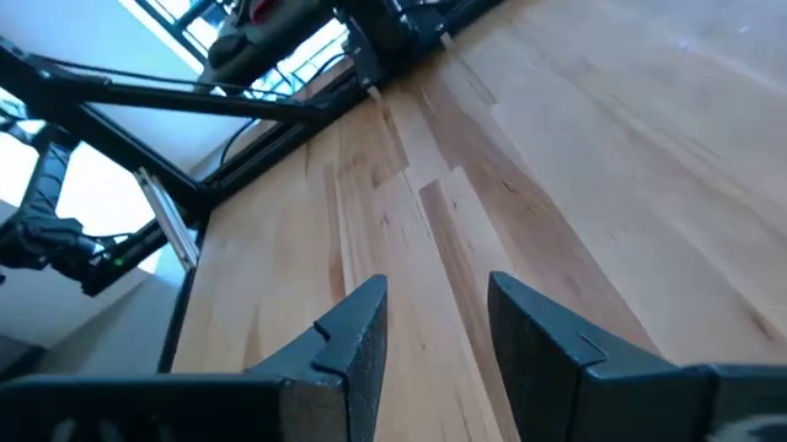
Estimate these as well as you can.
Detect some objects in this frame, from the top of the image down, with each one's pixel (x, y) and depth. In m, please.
1. black metal frame: [57, 98]; 0.450 m
2. window: [97, 192]; 0.685 m
3. black metal frame: [167, 354]; 0.432 m

